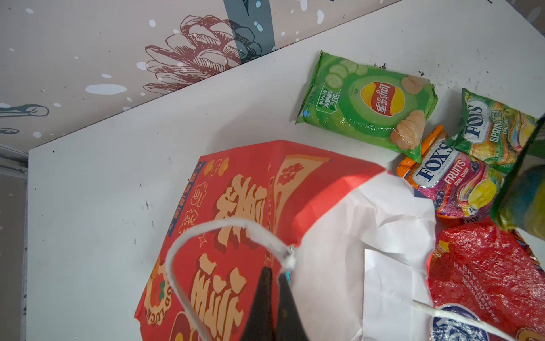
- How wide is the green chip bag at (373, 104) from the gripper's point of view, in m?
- 0.207 m.
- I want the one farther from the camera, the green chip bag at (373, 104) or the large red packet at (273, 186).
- The green chip bag.
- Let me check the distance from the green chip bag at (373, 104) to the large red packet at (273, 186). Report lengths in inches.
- 11.8 in.
